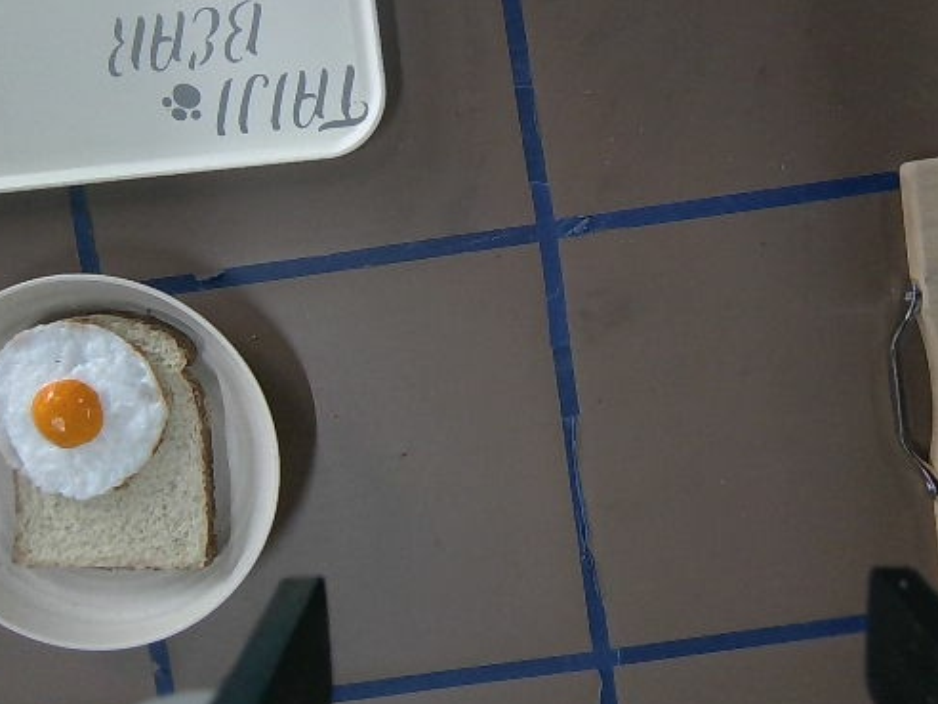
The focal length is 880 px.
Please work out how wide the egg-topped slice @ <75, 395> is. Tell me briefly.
The egg-topped slice @ <75, 395> has a width of 9.3 centimeters.

